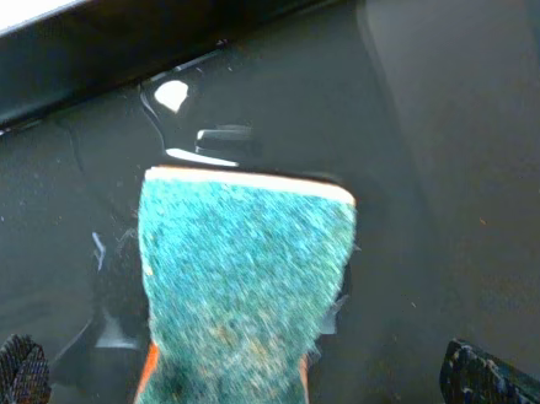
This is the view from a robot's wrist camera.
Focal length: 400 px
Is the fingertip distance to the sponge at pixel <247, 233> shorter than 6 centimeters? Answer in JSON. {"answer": true}
